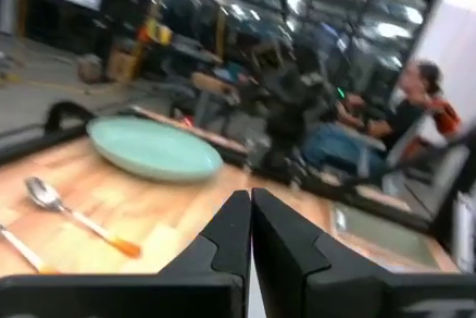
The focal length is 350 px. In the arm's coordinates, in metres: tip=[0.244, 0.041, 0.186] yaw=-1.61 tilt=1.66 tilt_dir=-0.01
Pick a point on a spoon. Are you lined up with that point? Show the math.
Spoon: at (45, 197)
Going straight down, the gripper lands: below the image
Gap right in the image: about -0.169 m
Gap up in the image: about 0.294 m
Image right, in the arm's axes = (cos(yaw), sin(yaw)) = (cos(-1.61), sin(-1.61)) = (-0.039, -0.999)
Image up, in the arm's axes = (-sin(yaw), cos(yaw)) = (0.999, -0.039)
Move = gap right * image right + gap up * image up = -0.169 * (-0.039, -0.999) + 0.294 * (0.999, -0.039) = (0.300, 0.157) m
Target = tip + move = (0.244, 0.041) + (0.300, 0.157) = (0.544, 0.198) m
Length of the move = sqrt(0.300^2 + 0.157^2) = 0.339 m
Lined up (within 0.02 m)? 0.339 >= 0.02, so no
